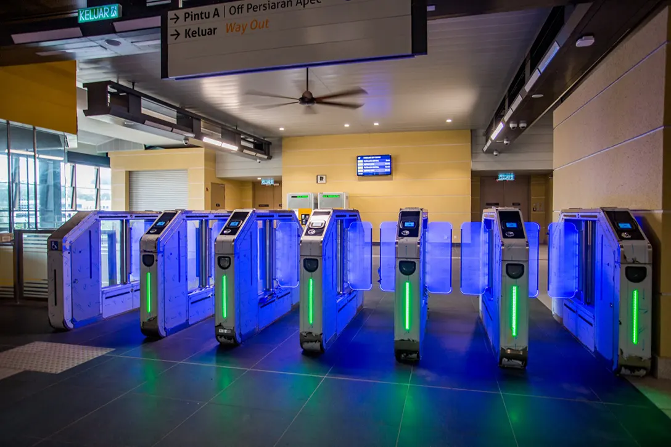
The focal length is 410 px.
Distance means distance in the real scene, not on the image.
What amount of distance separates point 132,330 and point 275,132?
7.99m

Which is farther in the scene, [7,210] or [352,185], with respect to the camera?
[352,185]

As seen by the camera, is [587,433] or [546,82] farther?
[546,82]

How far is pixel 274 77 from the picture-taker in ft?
22.5

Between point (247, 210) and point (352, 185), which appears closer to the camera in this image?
point (247, 210)

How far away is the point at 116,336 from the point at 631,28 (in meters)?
5.83

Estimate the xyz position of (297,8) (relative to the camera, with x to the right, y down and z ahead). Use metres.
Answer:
(-0.28, -1.57, 2.99)

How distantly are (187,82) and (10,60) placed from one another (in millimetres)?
2905

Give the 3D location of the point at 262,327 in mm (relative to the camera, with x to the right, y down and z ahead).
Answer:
(-835, 1184, 4680)

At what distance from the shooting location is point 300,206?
11.7m

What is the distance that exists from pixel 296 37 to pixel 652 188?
3095 mm

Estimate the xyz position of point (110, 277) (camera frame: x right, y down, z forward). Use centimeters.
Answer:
(-318, 77, 579)

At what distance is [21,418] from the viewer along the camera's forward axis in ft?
8.54

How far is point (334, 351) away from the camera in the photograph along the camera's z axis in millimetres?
3928

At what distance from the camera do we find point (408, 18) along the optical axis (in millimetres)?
2842

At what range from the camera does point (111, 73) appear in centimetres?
676

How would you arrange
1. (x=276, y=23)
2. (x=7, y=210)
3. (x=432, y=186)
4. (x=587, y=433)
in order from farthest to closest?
(x=432, y=186) → (x=7, y=210) → (x=276, y=23) → (x=587, y=433)

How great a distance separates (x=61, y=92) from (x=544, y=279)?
899 centimetres

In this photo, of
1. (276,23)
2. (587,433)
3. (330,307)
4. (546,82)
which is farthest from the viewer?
(546,82)

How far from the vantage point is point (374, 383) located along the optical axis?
3.16 meters

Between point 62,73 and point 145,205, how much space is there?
26.4 ft

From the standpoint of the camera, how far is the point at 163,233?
14.1ft

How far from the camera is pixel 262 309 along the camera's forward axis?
4695mm
